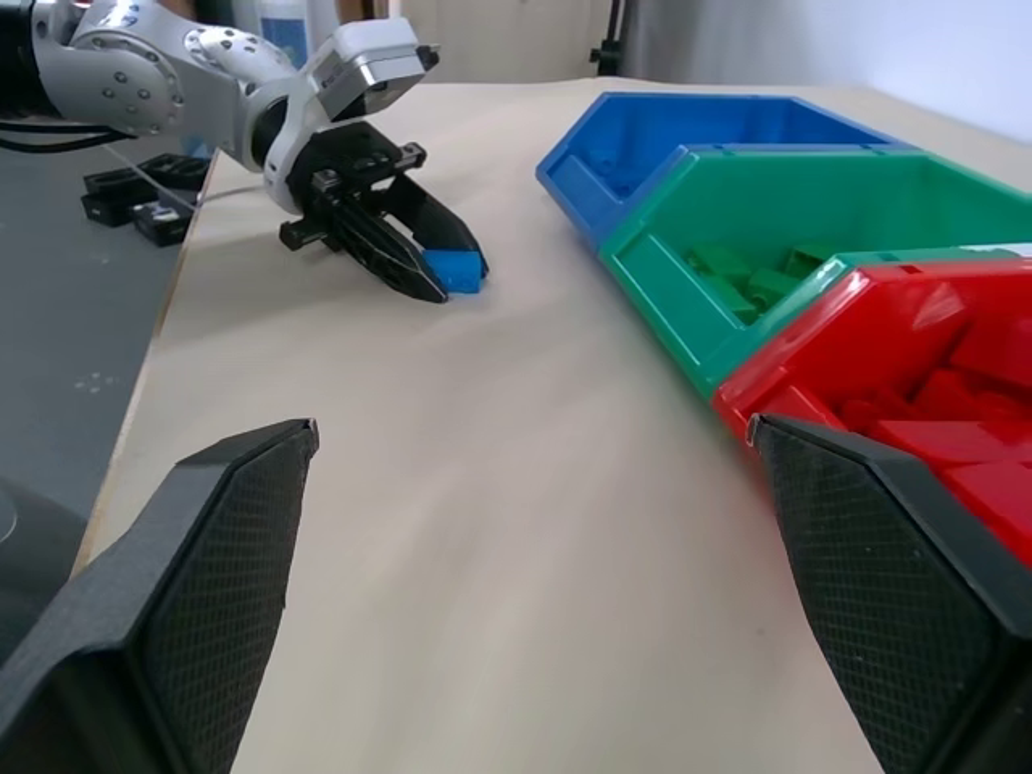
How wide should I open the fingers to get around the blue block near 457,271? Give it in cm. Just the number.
2.5
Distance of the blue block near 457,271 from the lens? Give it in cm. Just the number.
33.1
